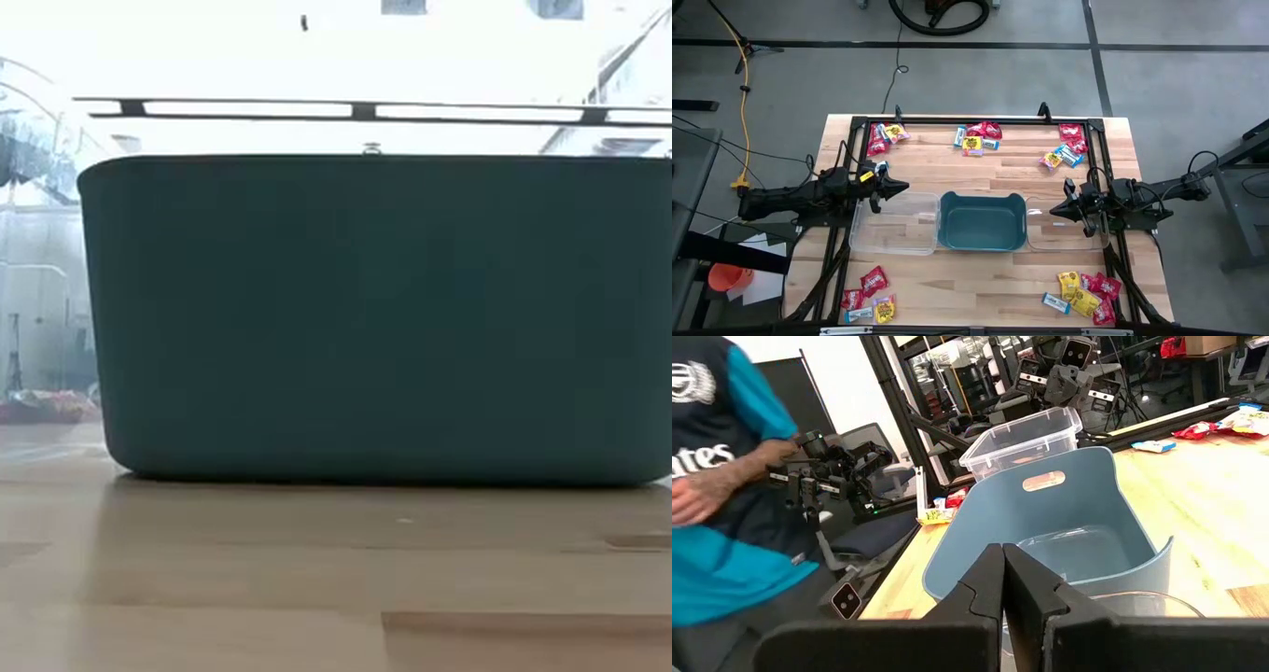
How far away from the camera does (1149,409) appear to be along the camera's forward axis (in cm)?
327.3

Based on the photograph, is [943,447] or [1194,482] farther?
[943,447]

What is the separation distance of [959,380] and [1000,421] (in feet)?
8.094

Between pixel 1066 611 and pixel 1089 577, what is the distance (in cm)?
32.6

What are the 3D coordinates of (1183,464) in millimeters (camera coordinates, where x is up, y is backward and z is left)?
(71, -529, -364)

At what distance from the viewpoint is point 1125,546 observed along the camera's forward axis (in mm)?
368

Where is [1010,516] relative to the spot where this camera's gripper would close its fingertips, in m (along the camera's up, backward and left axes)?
(0.000, -0.353, -0.040)

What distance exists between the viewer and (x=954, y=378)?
3469 mm

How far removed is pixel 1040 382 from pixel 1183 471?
28.6cm

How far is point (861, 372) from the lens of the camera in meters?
3.229

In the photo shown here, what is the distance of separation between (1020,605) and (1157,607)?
157mm

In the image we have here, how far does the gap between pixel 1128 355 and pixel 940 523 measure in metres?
3.515

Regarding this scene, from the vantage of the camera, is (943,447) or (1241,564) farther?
(943,447)

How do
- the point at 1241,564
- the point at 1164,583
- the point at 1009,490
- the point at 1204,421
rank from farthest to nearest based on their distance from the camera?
1. the point at 1204,421
2. the point at 1009,490
3. the point at 1241,564
4. the point at 1164,583

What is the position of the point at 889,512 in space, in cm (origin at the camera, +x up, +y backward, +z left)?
(-2.2, -88.7, 25.4)

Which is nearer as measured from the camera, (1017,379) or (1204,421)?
(1017,379)

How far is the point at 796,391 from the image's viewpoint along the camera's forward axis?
7.282 ft

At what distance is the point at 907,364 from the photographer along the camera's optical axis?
3.648m

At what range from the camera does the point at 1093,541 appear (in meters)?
0.415

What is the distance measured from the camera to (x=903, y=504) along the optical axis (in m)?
0.878

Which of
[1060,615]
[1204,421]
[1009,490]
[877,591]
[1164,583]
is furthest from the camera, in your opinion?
[1204,421]

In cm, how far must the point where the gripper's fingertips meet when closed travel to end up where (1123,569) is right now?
29.2

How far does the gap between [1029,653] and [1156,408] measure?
12.629ft

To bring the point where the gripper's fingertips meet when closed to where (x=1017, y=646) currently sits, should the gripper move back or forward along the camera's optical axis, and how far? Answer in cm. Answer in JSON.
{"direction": "back", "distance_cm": 2.7}

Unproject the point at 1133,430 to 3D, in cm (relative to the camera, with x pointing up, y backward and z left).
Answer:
(18.0, -73.5, -38.2)

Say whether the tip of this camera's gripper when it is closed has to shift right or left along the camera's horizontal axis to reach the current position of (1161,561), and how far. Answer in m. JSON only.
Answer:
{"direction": "right", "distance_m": 0.101}

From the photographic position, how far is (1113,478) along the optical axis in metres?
0.377
